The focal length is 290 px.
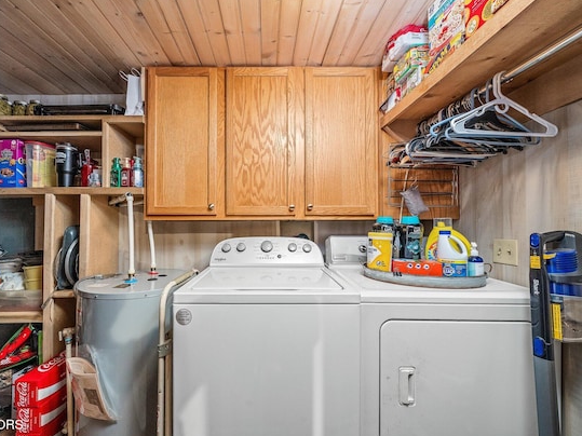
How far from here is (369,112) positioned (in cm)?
176

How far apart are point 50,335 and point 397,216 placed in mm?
2067

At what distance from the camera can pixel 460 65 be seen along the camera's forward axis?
44.0 inches

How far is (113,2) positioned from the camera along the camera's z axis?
4.03ft

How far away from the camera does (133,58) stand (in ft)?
5.33

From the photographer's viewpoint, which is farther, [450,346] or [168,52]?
[168,52]

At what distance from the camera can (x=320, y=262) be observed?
1.74 metres

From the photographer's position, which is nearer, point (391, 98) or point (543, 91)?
point (543, 91)

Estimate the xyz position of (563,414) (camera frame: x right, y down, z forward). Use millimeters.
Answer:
(975, 710, 1132)

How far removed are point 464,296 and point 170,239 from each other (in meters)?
1.74

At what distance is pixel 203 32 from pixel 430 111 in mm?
1243

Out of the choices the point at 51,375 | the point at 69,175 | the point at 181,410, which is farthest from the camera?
the point at 69,175

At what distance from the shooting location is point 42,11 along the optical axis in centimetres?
126

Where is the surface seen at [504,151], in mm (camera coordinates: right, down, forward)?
(910, -286, 1317)

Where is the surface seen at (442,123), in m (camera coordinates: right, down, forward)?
(0.57, -0.36, 1.15)

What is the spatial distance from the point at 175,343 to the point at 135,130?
1.40m

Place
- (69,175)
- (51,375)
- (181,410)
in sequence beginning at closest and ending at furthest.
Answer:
(181,410) → (51,375) → (69,175)

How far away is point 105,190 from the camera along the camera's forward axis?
5.28ft

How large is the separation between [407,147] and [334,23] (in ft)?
2.27

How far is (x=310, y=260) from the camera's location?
1.74 m

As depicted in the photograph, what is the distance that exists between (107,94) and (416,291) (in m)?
2.37

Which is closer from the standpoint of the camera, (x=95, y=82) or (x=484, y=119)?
(x=484, y=119)

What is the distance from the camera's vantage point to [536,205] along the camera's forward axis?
125cm
